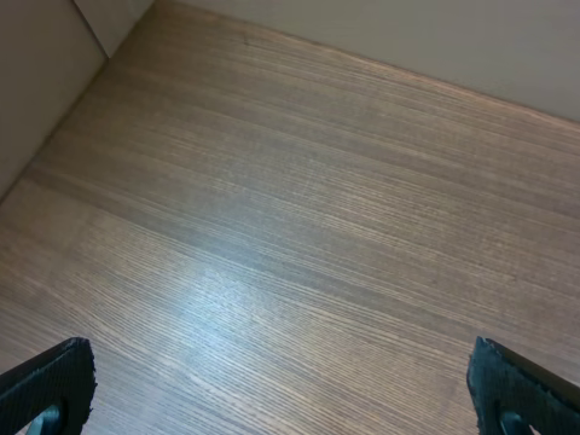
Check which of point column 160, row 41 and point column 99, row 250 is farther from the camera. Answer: Point column 160, row 41
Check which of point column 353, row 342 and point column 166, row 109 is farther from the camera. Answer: Point column 166, row 109
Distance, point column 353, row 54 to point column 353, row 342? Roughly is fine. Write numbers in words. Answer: Twelve inches
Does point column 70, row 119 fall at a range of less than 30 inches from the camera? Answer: Yes
